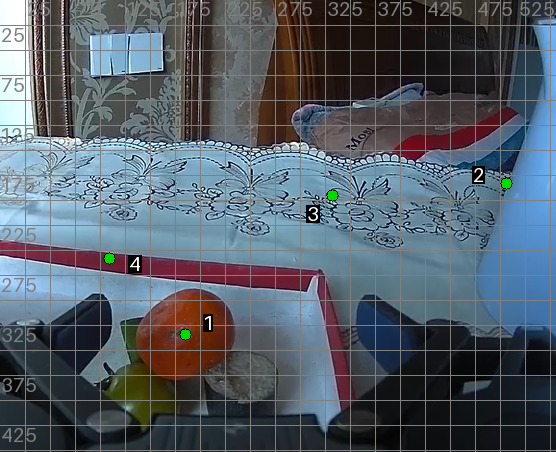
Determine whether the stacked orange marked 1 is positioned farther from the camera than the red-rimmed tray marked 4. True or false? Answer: False.
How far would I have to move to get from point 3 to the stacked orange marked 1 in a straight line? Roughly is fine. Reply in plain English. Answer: A string stretched from point 3 to the stacked orange marked 1 would measure 31 cm.
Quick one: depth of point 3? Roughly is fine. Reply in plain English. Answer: The z-distance from the camera to point 3 is 45 cm.
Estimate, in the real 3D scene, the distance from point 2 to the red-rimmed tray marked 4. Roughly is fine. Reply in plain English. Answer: A straight line from point 2 to the red-rimmed tray marked 4 would be 49 cm long.
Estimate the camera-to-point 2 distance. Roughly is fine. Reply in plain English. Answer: Measured from the camera, point 2 is 51 cm away.
